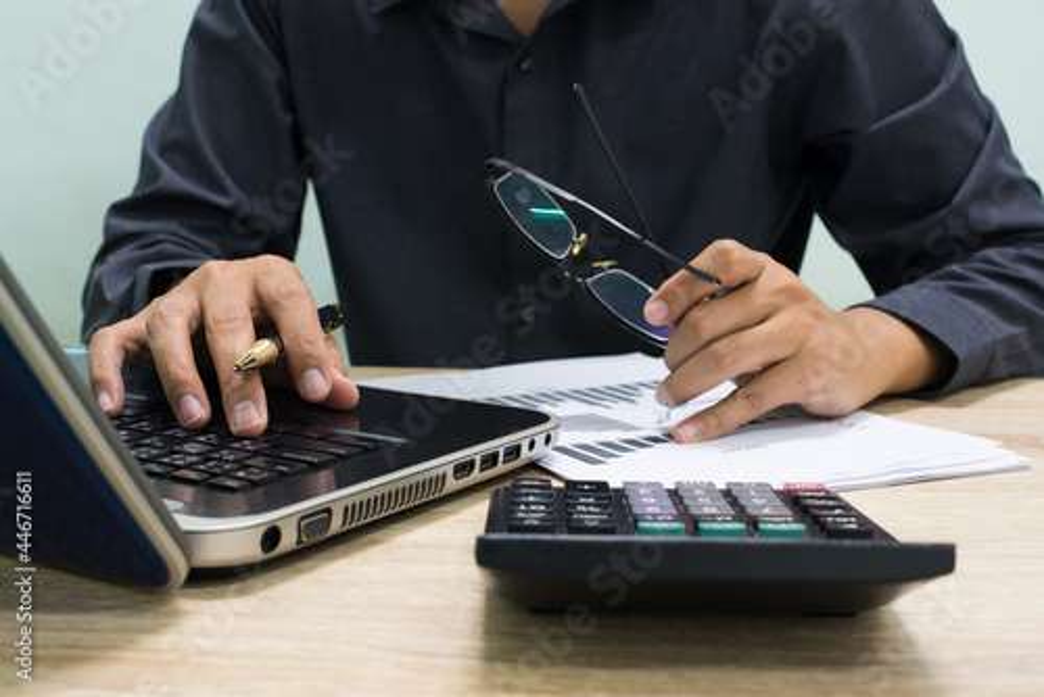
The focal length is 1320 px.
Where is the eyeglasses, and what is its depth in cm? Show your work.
Location: (571, 243)
Opposite edges: (491, 159), (671, 328)
Size in the image = √((671 - 491)² + (328 - 159)²) = 247 px
Physical size ≈ 12.0 cm
Depth = focal length × physical size / size in the image = 1320 × 12.0 / 247 = 64.1 cm
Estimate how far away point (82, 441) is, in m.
0.377
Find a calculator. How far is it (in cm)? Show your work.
Location: (694, 549)
Opposite edges: (477, 541), (953, 562)
Size in the image = √((953 - 477)² + (562 - 541)²) = 476 px
Physical size ≈ 14.2 cm
Depth = focal length × physical size / size in the image = 1320 × 14.2 / 476 = 39.4 cm
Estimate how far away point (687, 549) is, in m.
0.387
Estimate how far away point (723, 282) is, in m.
0.607
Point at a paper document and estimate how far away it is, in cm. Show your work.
Location: (744, 455)
Opposite edges: (368, 380), (1019, 468)
Size in the image = √((1019 - 368)² + (468 - 380)²) = 657 px
Physical size ≈ 29.2 cm
Depth = focal length × physical size / size in the image = 1320 × 29.2 / 657 = 58.7 cm
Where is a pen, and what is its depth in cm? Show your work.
Location: (274, 343)
Opposite edges: (232, 370), (341, 311)
Size in the image = √((341 - 232)² + (370 - 311)²) = 124 px
Physical size ≈ 5.0 cm
Depth = focal length × physical size / size in the image = 1320 × 5.0 / 124 = 53.2 cm
